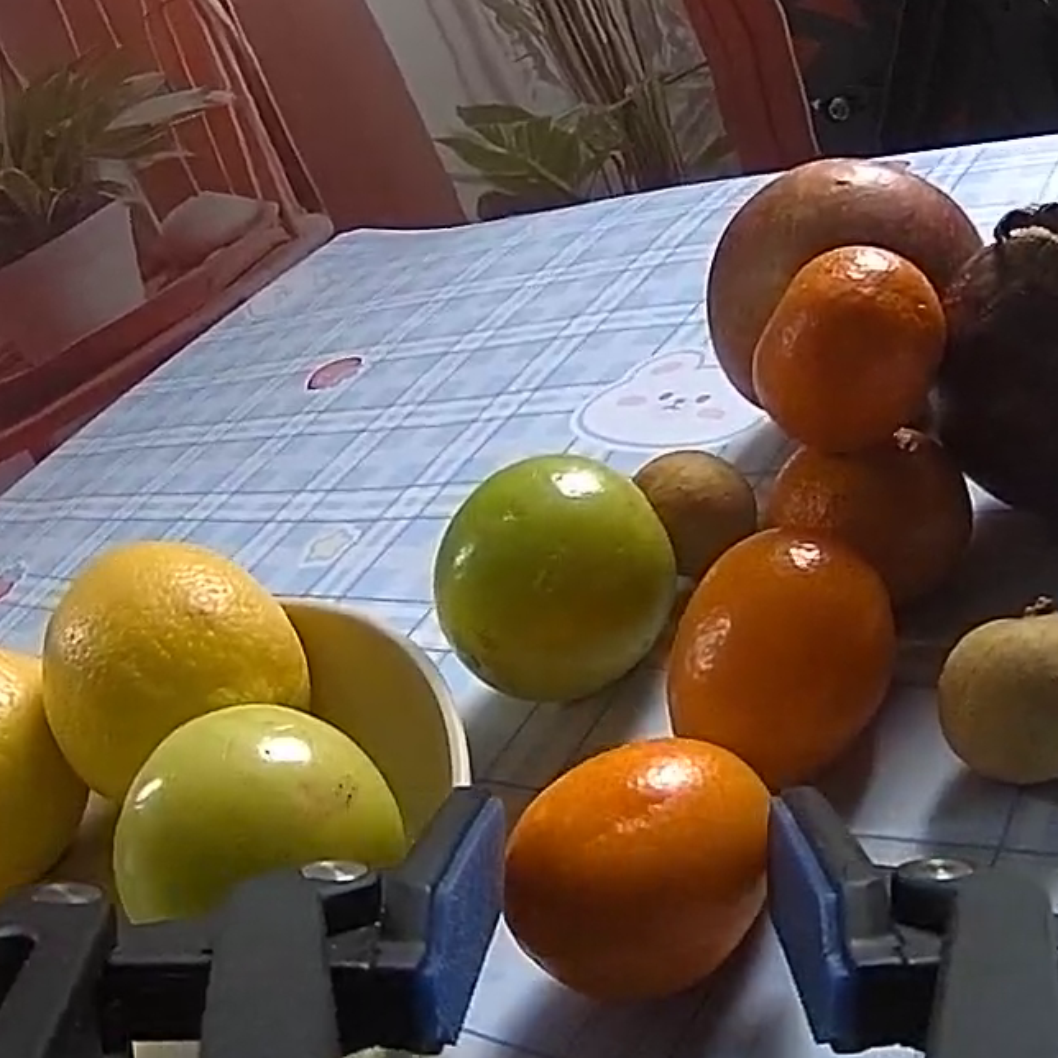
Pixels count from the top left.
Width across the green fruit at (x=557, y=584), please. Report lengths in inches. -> 1.8 in
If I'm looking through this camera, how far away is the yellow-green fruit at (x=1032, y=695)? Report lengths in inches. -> 6.6 in
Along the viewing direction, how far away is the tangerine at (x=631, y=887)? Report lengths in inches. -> 5.3 in
